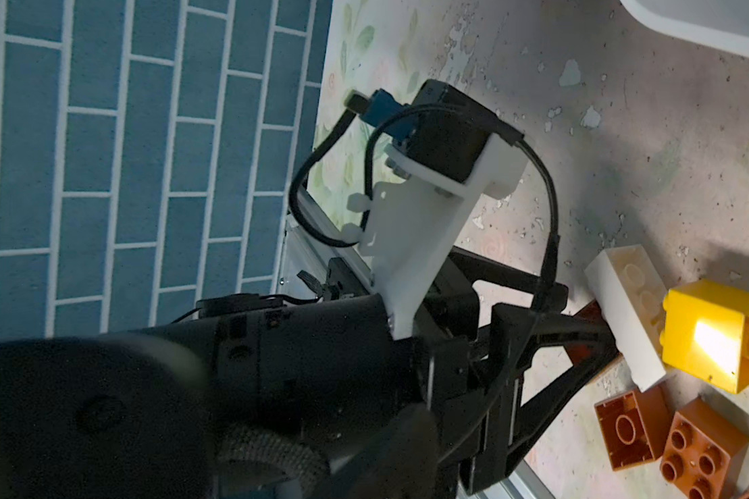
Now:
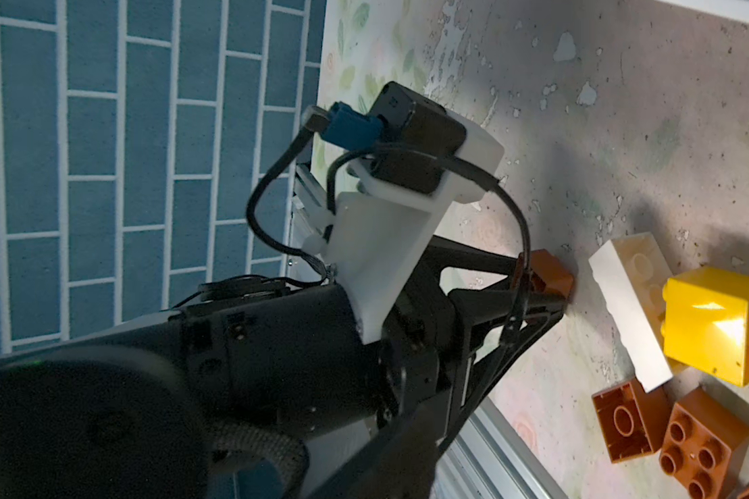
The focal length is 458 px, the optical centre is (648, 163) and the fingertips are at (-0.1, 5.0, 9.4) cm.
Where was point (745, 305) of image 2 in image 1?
[742, 318]
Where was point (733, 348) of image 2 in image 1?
[729, 358]
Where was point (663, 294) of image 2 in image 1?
[663, 304]
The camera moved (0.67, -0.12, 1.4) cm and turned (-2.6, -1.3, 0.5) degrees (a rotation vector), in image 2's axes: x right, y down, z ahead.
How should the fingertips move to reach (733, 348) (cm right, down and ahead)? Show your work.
Same point in image 1: (729, 358)
Lens distortion: small, but non-square pixels can throw off triangulation
Estimated depth ≈ 17.6 cm
Right of the camera ≈ 3.2 cm
Down from the camera ≈ 6.6 cm
From the fingertips = (right, down, depth) − fingertips = (3.2, 6.6, 17.6) − (-0.1, 5.0, 9.4) = (3.3, 1.6, 8.2) cm
Would closing now pinch that exact spot? no
